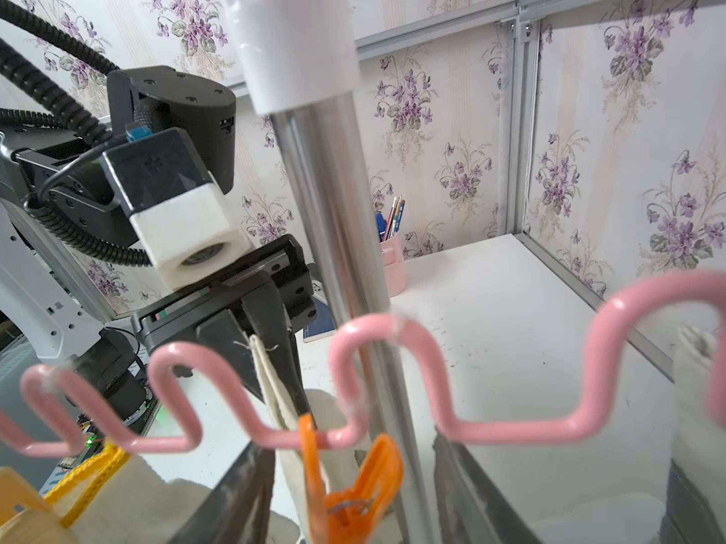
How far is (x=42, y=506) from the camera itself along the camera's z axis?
13.0cm

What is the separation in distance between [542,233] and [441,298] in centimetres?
27.2

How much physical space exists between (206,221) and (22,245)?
449 millimetres

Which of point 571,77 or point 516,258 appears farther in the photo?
point 516,258

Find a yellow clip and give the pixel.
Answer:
(5,500)

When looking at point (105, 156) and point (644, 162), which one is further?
point (644, 162)

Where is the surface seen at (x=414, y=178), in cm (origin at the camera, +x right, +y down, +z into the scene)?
(11.3, -19.2, 67.7)

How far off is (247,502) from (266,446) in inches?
0.55

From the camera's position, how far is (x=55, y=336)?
390 mm

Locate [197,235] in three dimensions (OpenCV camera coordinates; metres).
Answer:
(-0.059, -0.012, 0.106)

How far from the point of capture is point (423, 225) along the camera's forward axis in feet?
2.403

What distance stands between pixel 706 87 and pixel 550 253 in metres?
0.333

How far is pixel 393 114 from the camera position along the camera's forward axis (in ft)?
2.000

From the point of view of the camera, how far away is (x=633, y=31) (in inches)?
15.32

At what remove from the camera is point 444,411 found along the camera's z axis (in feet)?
0.292

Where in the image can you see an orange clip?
[349, 500]

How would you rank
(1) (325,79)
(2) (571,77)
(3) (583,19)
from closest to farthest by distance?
(1) (325,79) < (3) (583,19) < (2) (571,77)

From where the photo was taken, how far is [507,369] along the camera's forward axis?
425mm

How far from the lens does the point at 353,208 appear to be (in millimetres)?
85
